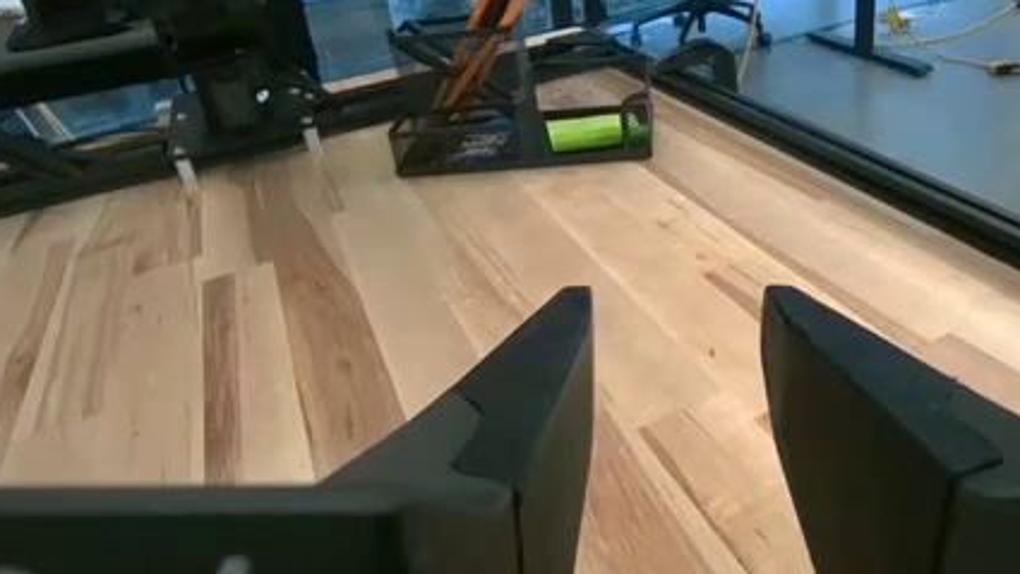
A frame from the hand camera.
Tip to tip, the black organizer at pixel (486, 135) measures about twenty-three centimetres.
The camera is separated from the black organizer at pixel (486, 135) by sixty-two centimetres.
